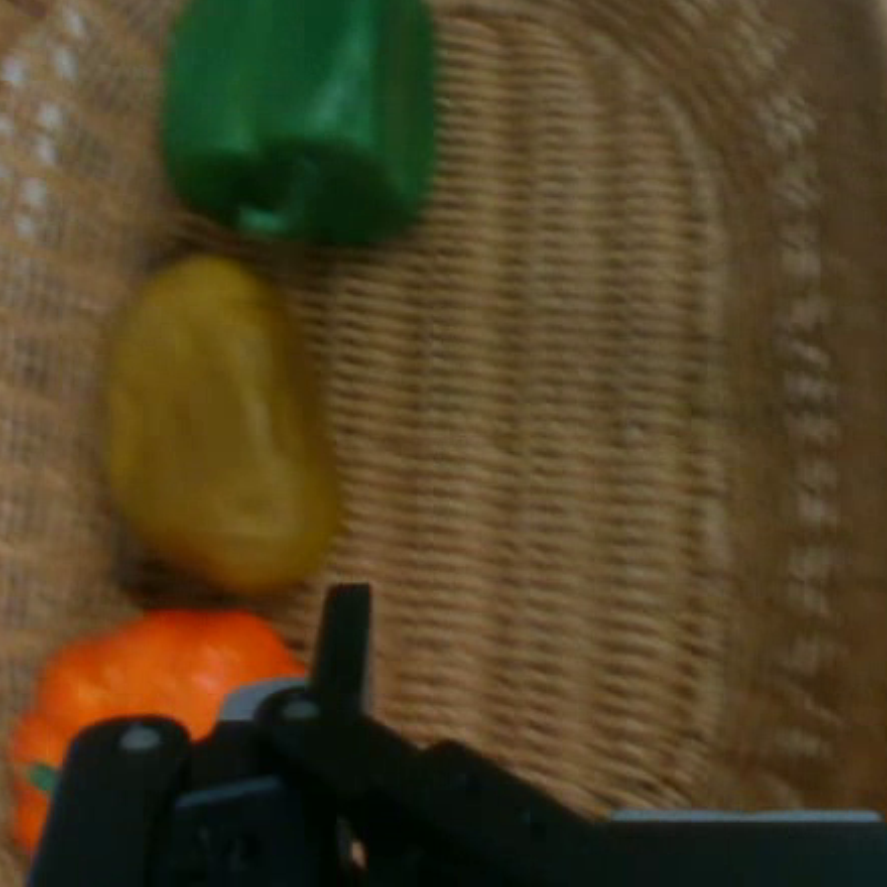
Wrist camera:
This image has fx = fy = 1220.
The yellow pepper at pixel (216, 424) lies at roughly 31.5 cm from the camera.
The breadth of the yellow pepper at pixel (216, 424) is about 5.9 cm.
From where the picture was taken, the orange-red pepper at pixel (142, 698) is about 30.9 cm away.
